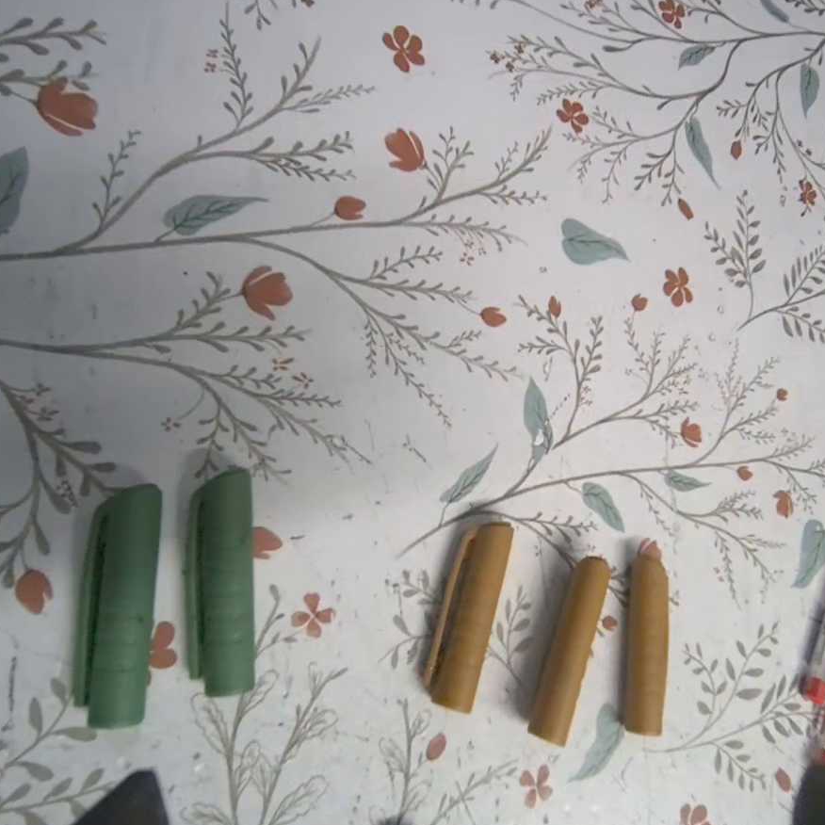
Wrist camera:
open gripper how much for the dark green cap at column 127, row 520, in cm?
About 1.9 cm
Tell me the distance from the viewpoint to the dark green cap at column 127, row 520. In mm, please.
About 167 mm
